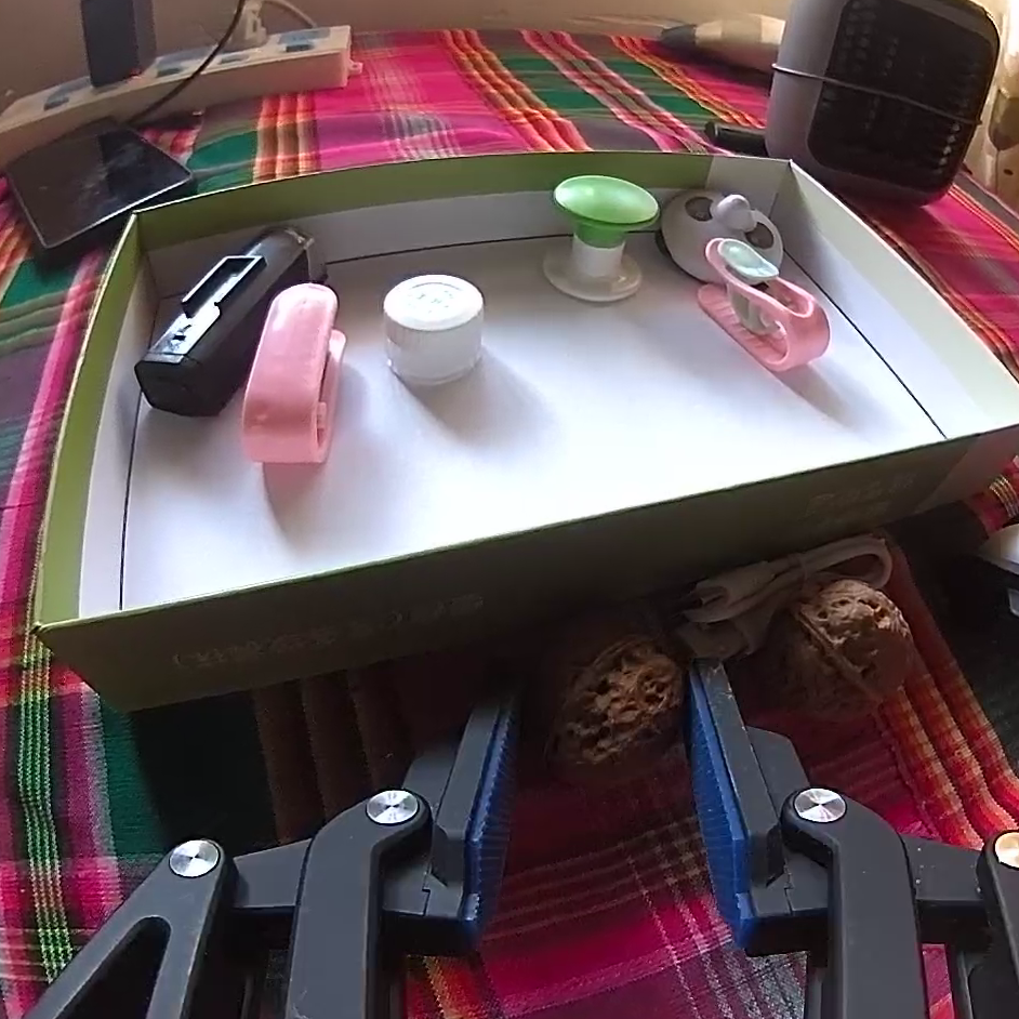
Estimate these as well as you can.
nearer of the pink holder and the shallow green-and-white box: The shallow green-and-white box
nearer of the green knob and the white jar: The white jar
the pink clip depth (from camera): 137 millimetres
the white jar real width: 26 millimetres
